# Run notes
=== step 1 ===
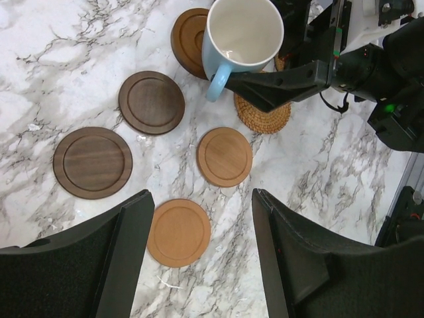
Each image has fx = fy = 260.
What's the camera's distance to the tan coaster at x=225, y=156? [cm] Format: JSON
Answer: {"result_cm": 38.8}
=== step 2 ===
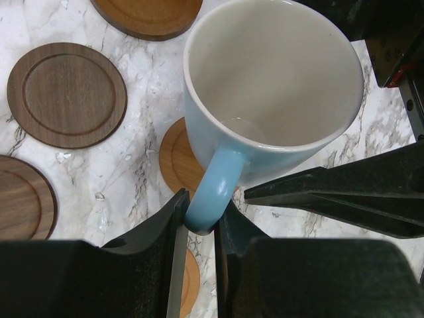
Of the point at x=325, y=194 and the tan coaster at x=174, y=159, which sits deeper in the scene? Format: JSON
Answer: {"result": "tan coaster at x=174, y=159"}
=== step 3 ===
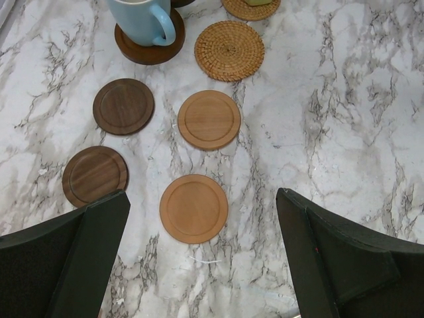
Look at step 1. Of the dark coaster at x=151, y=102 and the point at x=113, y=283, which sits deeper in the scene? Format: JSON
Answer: {"result": "dark coaster at x=151, y=102"}
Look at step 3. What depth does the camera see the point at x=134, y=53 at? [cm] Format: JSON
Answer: {"result_cm": 39.1}
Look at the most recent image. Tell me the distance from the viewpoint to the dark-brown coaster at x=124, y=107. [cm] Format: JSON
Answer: {"result_cm": 37.5}
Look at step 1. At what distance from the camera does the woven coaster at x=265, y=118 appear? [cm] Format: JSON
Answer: {"result_cm": 42.3}
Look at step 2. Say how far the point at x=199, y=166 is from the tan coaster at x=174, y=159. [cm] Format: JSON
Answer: {"result_cm": 2.5}
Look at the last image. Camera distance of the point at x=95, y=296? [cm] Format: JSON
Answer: {"result_cm": 10.8}
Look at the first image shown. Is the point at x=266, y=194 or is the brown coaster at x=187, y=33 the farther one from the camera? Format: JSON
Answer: {"result": "brown coaster at x=187, y=33"}
